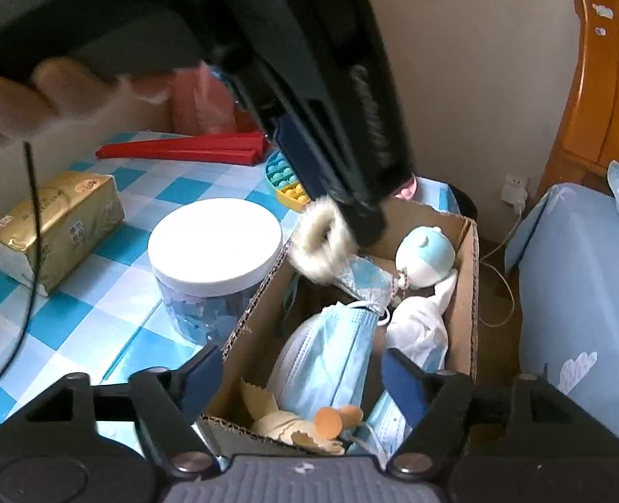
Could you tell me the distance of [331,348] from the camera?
0.734 feet

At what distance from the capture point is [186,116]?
70.4 centimetres

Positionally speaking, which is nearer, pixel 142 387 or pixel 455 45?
pixel 142 387

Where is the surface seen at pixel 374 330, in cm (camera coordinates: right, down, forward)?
(4.1, 5.0, 22.9)

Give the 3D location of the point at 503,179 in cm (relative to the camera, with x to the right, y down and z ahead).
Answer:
(63.6, -24.0, 109.2)

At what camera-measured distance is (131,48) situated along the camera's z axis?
8.7 cm

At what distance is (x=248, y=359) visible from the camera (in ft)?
0.716

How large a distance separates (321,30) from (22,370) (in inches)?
12.56

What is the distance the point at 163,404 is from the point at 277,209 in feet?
1.164

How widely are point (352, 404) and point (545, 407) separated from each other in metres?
0.146

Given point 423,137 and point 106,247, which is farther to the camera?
point 423,137

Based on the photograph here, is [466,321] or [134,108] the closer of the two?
[466,321]

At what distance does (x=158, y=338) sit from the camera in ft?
0.886

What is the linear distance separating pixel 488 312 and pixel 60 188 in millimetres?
1092

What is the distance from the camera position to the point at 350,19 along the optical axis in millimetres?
68

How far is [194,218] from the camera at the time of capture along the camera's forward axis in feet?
0.902

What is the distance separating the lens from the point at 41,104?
8.1cm

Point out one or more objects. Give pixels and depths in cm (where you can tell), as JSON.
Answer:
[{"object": "open cardboard box", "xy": [470, 275], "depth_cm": 24.9}, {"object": "blue cap", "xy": [427, 253], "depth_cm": 27.7}, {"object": "white-lidded jar", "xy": [214, 235], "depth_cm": 26.1}, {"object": "fluffy cream scrunchie", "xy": [317, 240], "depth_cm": 18.4}, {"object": "yellow-orange plush", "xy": [297, 425]}, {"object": "blue checked tablecloth", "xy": [92, 300], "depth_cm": 29.3}]
